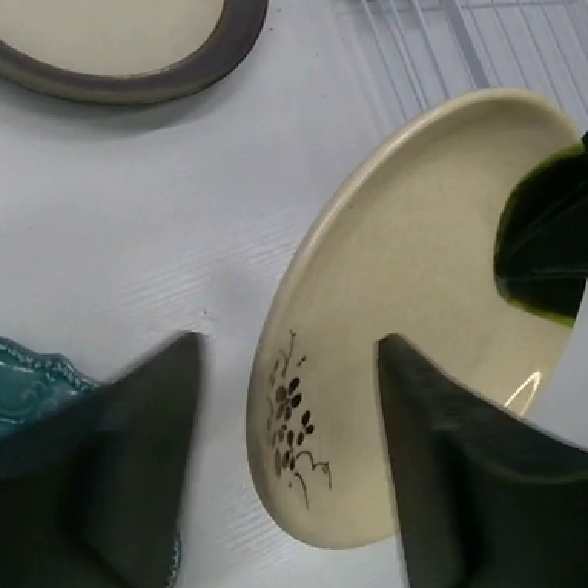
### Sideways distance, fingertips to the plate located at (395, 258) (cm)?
In the left-right direction, the plate located at (395, 258) is displaced from the claw by 3.1cm right.

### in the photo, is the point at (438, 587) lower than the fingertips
Yes.

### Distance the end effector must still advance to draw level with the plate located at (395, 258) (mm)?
The gripper's remaining advance to be level with the plate located at (395, 258) is 36mm.

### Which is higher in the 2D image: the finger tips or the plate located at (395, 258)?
The plate located at (395, 258) is higher in the 2D image.

